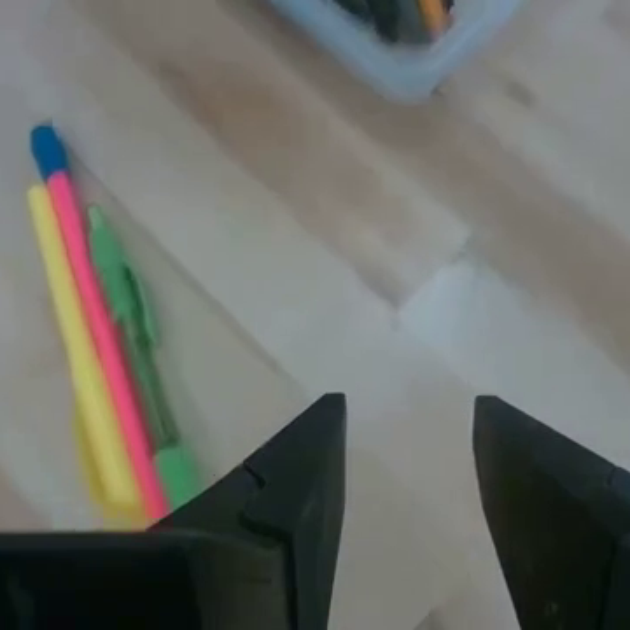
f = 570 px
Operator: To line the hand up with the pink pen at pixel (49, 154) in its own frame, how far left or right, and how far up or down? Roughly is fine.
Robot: 13 cm to the left, 4 cm up
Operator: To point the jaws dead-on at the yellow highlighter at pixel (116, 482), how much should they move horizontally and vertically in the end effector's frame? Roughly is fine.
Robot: 9 cm to the left, 6 cm down
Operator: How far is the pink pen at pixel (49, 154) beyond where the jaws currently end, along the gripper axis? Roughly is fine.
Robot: 13 cm
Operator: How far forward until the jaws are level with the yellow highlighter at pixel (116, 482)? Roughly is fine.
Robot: 6 cm
